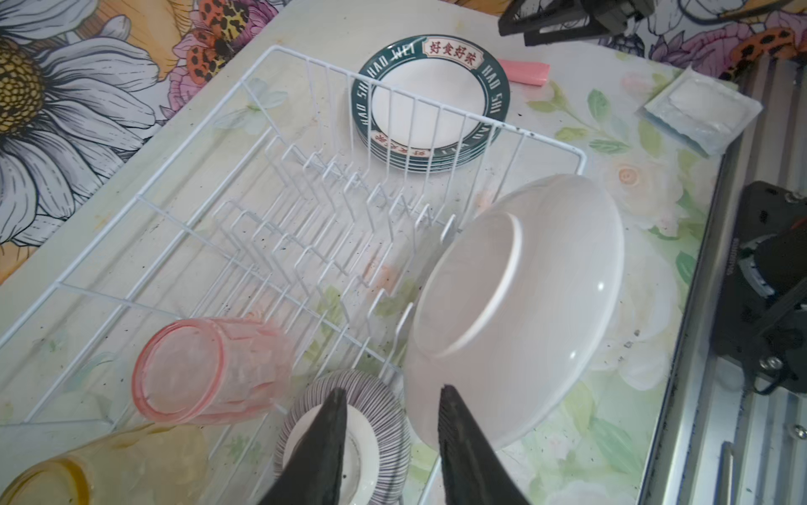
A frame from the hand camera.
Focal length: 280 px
Query: Is the ribbed bowl at column 371, row 387 rightward of where the gripper currently is? (yes/no)
Result: no
Query: Relative to where the hand is now, is the dish rack at column 280, row 209 left or right?
Result: left
Query: how far ahead of the gripper tips is the ribbed bowl at column 371, row 387 along its axis
Result: 9.8cm
Query: In gripper-forward terms, how far away is the dish rack at column 280, row 209 from the tips?
Result: 28.5cm
